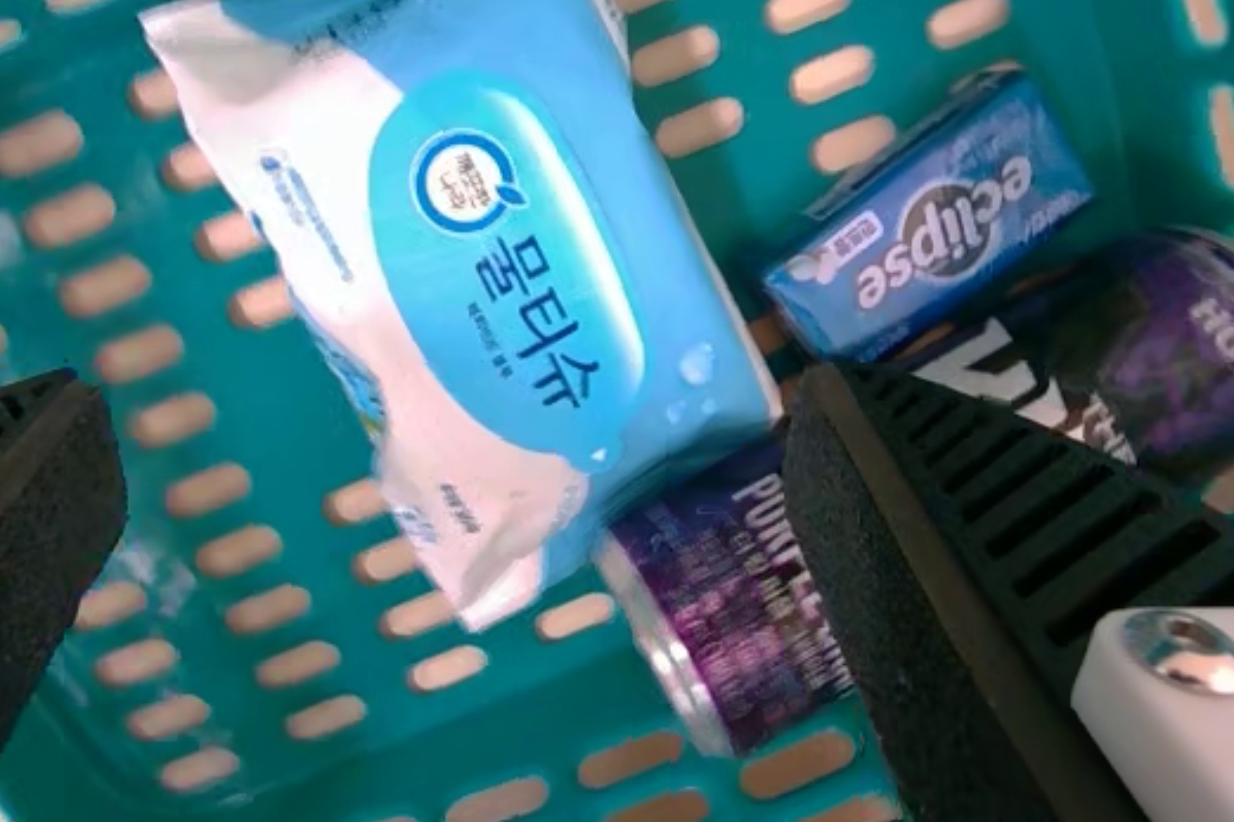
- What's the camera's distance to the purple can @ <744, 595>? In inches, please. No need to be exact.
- It's roughly 7 in from the lens.
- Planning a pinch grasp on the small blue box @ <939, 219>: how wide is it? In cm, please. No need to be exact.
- I'd estimate 4 cm.
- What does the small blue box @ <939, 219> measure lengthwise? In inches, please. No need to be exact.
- My estimate is 3 in.
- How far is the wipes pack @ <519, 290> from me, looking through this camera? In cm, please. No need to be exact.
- That's 18 cm.
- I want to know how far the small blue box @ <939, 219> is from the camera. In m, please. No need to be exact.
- I'd estimate 0.21 m.
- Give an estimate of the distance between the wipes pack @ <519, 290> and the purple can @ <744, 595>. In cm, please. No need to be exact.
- Close to 8 cm.
